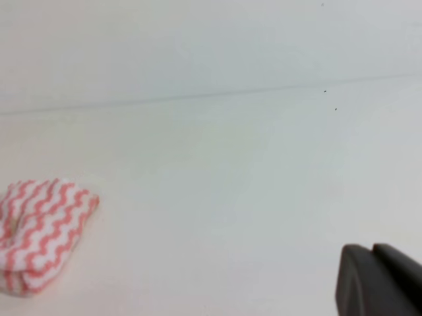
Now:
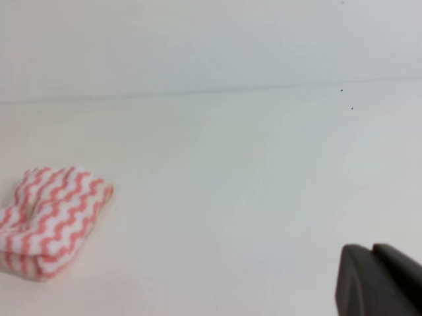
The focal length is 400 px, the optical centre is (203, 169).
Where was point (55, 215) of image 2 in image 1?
[39, 229]
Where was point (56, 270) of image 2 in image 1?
[42, 285]
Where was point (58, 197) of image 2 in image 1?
[42, 210]
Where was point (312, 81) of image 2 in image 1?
[295, 83]
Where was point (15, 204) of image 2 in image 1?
[0, 219]
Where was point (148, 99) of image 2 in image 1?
[132, 106]
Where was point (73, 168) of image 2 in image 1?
[57, 179]
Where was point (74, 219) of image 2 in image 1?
[60, 232]
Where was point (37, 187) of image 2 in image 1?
[21, 200]
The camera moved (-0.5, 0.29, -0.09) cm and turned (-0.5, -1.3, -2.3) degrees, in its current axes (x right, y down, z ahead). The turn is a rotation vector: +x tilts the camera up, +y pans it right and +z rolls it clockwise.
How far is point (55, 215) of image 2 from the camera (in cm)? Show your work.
Match in image 1: (39, 229)
Lens distortion: small
Without the rotation = (39, 229) rotated by (0.5, 1.3, 2.3) degrees = (48, 219)
Disparity in x = 48 - 55 = -7 px, too small to triangulate
Depth ~ 34.1 cm
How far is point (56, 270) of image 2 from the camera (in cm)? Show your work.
Match in image 1: (42, 285)
Lens distortion: small
Without the rotation = (42, 285) rotated by (0.5, 1.3, 2.3) degrees = (48, 274)
Disparity in x = 48 - 56 = -8 px, too small to triangulate
Depth ~ 31.8 cm
